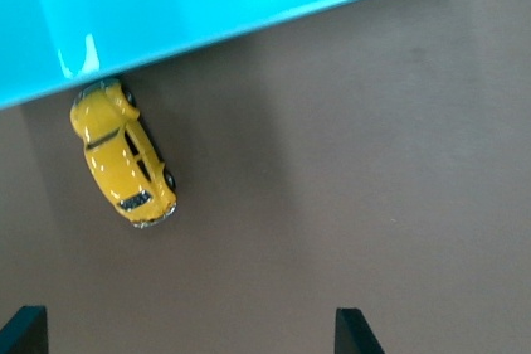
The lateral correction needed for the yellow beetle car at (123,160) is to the left.
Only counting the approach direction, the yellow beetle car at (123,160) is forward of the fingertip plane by 183 millimeters.
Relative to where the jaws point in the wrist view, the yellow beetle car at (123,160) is 28 millimeters up.
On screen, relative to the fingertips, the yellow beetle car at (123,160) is higher.
